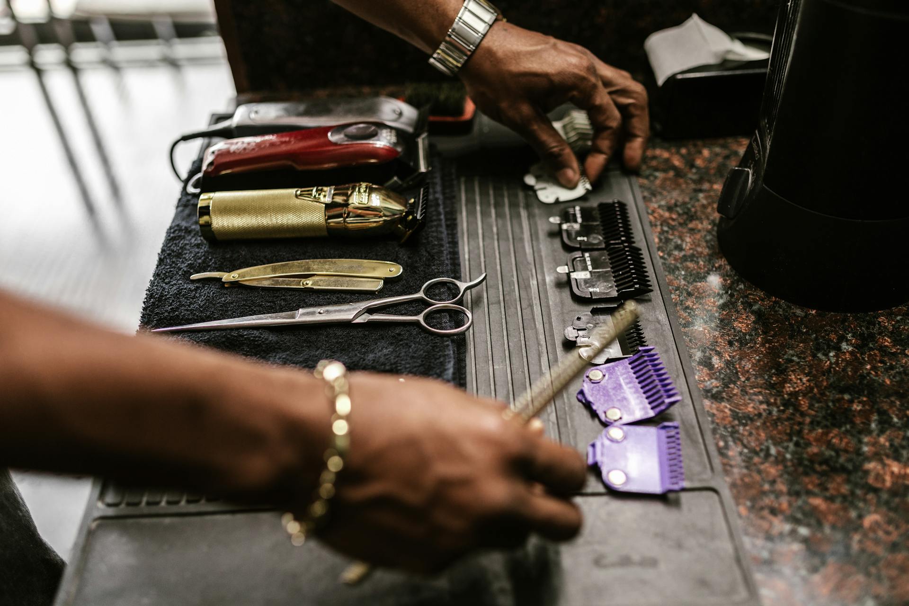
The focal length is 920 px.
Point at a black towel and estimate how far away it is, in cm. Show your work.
Pixel: (321, 338)
Edges: (149, 289), (457, 278)
Apparent size = sqrt((457 - 149)**2 + (289 - 278)**2) = 308 px
True size ~ 18.5 cm
Distance = focal length * true size / apparent size = 920 * 18.5 / 308 = 55.3 cm
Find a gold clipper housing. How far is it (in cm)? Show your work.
Pixel: (309, 213)
Edges: (200, 215), (423, 208)
Apparent size = sqrt((423 - 200)**2 + (215 - 208)**2) = 223 px
True size ~ 14.1 cm
Distance = focal length * true size / apparent size = 920 * 14.1 / 223 = 58.2 cm
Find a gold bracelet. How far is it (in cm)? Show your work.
Pixel: (330, 454)
Edges: (301, 543), (343, 365)
Apparent size = sqrt((343 - 301)**2 + (543 - 365)**2) = 183 px
True size ~ 7.7 cm
Distance = focal length * true size / apparent size = 920 * 7.7 / 183 = 38.7 cm
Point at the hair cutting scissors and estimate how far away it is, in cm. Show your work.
Pixel: (356, 312)
Edges: (152, 331), (485, 279)
Apparent size = sqrt((485 - 152)**2 + (331 - 279)**2) = 337 px
True size ~ 19.4 cm
Distance = focal length * true size / apparent size = 920 * 19.4 / 337 = 53.0 cm
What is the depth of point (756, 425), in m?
0.48
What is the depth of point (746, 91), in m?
0.65
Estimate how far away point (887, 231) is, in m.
0.49
